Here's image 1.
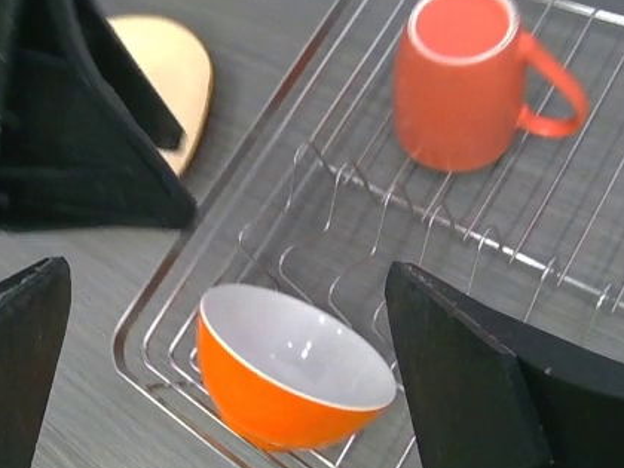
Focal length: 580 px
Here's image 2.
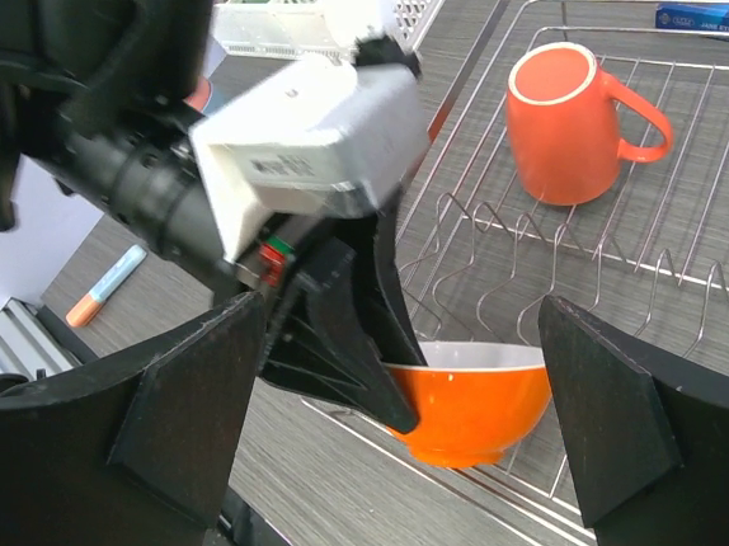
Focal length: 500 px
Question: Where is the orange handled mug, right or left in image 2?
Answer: Right

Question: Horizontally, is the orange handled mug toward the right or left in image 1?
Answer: Right

